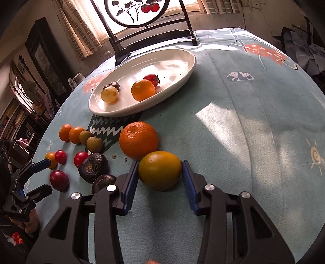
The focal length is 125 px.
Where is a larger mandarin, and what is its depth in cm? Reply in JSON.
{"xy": [138, 140], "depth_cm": 12.9}
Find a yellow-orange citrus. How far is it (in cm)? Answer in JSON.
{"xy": [160, 170], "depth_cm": 10.1}
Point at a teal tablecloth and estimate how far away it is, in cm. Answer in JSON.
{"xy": [243, 142], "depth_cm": 11.1}
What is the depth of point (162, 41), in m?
0.43
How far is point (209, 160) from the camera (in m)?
0.12
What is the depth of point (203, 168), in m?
0.12
